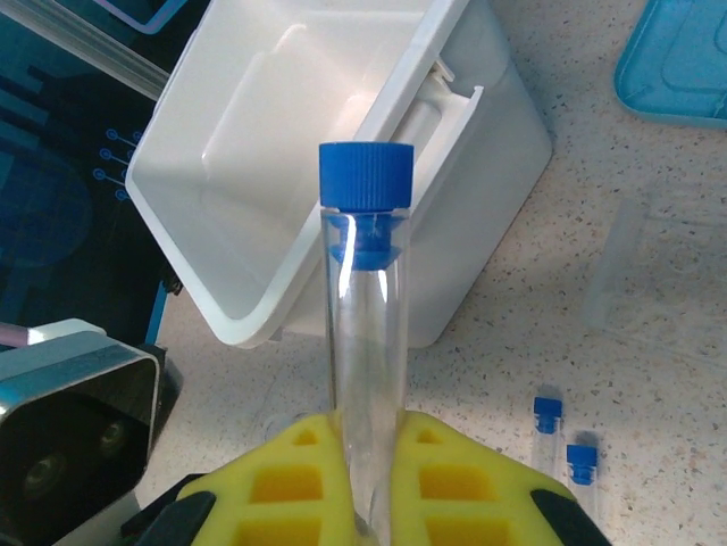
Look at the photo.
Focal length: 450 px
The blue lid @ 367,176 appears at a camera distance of three inches.
